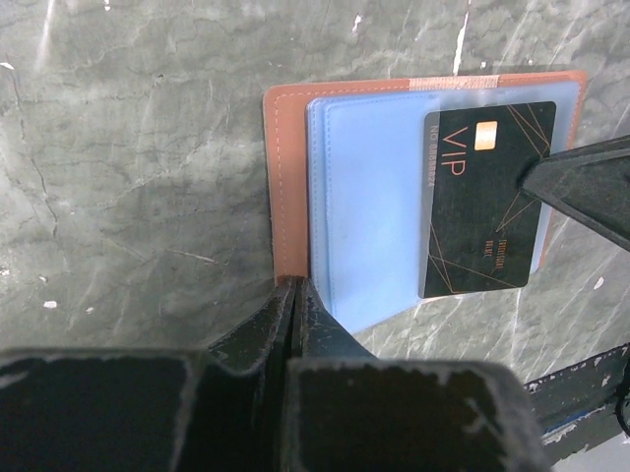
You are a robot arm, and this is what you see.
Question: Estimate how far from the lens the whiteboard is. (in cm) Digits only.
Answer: No whiteboard in this image

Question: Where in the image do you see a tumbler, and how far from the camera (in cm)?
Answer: Tumbler not found

